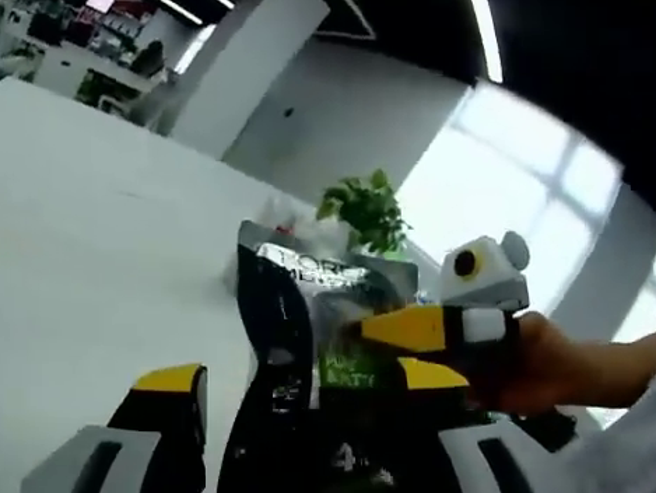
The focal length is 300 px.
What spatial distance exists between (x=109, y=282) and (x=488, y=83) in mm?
3188

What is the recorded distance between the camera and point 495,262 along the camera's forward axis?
0.21 metres

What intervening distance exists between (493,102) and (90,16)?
212.23 inches

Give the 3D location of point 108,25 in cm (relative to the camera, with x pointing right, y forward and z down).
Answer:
(-336.6, 268.5, -344.4)

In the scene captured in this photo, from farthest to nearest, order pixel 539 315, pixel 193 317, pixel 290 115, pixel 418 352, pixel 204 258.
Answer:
1. pixel 290 115
2. pixel 204 258
3. pixel 193 317
4. pixel 539 315
5. pixel 418 352

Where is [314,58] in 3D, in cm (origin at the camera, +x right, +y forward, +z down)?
(-13.6, 333.7, -245.9)

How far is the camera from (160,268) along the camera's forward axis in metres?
0.40

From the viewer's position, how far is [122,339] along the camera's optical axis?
24.9cm

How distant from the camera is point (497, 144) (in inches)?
87.41

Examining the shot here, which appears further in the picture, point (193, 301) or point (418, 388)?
point (193, 301)

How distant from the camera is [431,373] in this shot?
0.307 feet

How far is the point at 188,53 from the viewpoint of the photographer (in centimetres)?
401.3

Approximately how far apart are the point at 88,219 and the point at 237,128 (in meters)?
2.85

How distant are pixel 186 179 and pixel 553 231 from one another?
8.274ft

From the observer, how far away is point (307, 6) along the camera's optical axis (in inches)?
92.86

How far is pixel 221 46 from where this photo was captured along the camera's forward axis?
7.312 feet

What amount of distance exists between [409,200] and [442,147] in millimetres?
597

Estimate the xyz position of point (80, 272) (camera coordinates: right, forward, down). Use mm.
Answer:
(-297, 266, 37)

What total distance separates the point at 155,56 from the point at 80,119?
304.1 centimetres

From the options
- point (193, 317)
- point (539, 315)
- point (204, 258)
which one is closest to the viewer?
point (539, 315)

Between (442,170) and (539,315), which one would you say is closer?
(539,315)

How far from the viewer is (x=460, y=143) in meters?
2.38

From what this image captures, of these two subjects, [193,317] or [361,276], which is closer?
[361,276]
